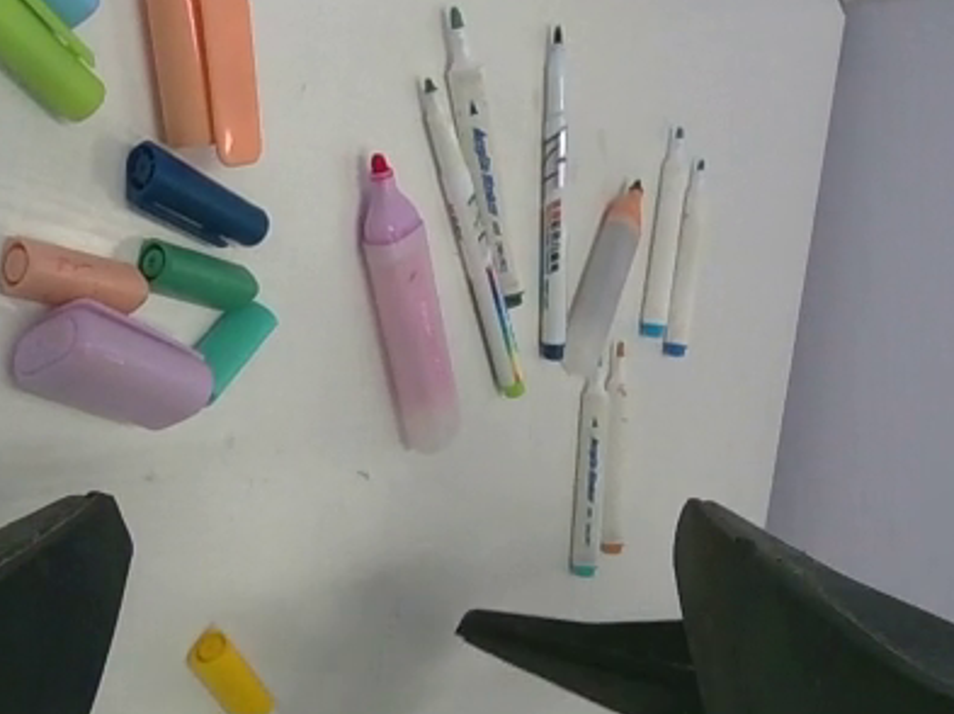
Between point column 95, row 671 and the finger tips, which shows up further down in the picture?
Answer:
Point column 95, row 671
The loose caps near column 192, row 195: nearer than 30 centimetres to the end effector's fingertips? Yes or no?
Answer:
Yes
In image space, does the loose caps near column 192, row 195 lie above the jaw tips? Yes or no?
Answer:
Yes
